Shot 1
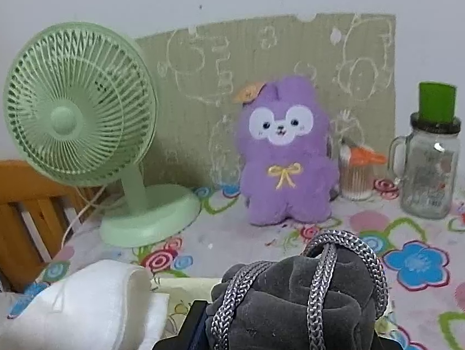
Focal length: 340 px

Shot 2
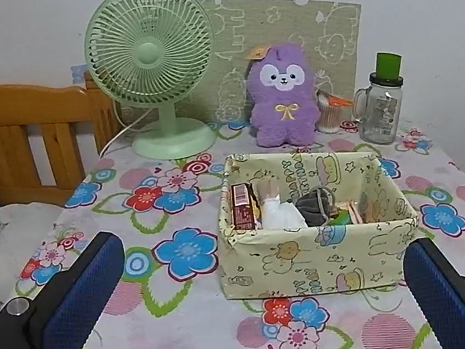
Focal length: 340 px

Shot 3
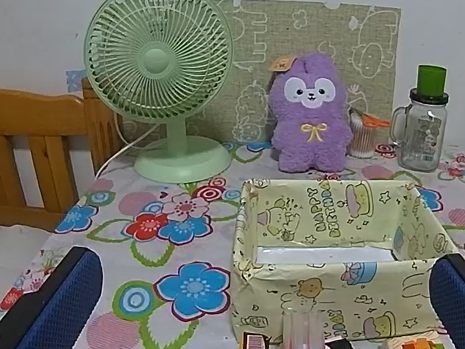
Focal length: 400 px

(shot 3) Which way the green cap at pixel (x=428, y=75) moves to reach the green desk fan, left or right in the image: left.
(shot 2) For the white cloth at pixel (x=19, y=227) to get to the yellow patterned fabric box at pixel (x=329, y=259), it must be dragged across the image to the right.
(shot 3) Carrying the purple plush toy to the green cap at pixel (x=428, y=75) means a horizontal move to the right in the frame.
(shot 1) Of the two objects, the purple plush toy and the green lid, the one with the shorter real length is the green lid.
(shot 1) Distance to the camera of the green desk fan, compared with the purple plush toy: closer.
